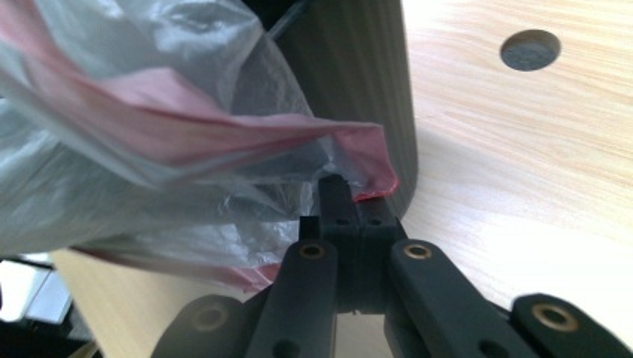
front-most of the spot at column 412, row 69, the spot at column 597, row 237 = spot at column 597, row 237
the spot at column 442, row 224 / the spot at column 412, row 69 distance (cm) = 17.6
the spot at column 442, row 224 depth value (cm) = 28.5
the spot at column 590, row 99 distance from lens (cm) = 27.9
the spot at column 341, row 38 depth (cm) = 11.7
